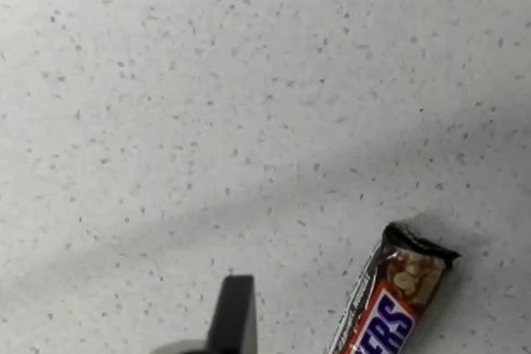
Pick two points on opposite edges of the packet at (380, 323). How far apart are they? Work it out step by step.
True size: about 2.8 cm
Opposite edges: (349, 305), (407, 339)
Size in the image = sqrt((407 - 349)^2 + (339 - 305)^2) = 67 px
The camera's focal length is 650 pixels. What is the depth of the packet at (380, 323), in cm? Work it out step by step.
Distance from the camera = focal length * true size / size in the image = 650 * 2.8 / 67 = 27.2 cm
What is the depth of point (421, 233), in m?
0.29
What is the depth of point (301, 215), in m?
0.29
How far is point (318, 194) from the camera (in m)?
0.28
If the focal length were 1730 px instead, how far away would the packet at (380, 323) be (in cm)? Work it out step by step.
Distance from the camera = focal length * true size / size in the image = 1730 * 2.8 / 67 = 72.3 cm
